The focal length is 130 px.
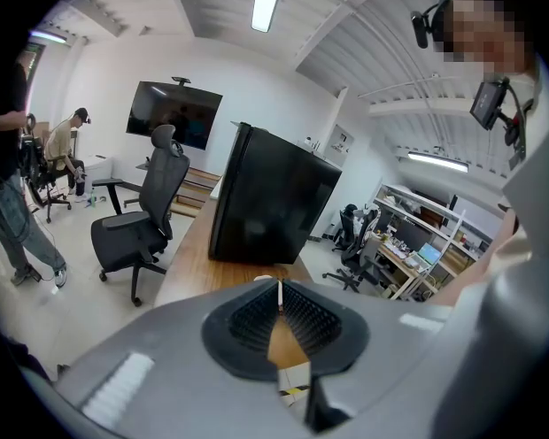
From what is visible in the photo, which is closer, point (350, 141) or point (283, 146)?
point (283, 146)

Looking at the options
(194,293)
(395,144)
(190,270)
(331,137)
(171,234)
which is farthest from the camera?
(395,144)

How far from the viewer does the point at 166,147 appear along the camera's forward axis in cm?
59.6

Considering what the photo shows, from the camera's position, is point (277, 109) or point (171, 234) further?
point (277, 109)

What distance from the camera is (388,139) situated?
2091 mm

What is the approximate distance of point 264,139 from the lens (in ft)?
1.06

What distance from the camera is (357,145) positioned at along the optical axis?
191.9 cm

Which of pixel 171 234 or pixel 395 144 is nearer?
pixel 171 234

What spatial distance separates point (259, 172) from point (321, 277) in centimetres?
176.9

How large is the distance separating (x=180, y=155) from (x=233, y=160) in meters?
0.59

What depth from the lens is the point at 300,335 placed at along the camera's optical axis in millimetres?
85

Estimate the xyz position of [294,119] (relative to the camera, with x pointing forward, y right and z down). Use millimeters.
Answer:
(1686, 288, -1497)

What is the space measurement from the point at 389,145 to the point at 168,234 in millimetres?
3965

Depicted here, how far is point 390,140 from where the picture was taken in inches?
83.63

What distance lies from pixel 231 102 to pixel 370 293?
349.7cm

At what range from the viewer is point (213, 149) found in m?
1.67

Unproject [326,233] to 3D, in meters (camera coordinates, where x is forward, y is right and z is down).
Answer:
(2.781, 1.125, 0.303)

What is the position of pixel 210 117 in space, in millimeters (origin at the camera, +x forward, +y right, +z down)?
(1215, -741, -1161)

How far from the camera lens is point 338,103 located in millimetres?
1597

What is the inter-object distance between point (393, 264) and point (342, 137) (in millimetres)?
2657

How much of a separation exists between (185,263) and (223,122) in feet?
6.24

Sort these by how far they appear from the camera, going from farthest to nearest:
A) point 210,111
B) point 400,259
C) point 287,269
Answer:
1. point 400,259
2. point 210,111
3. point 287,269

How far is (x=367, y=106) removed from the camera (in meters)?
1.62
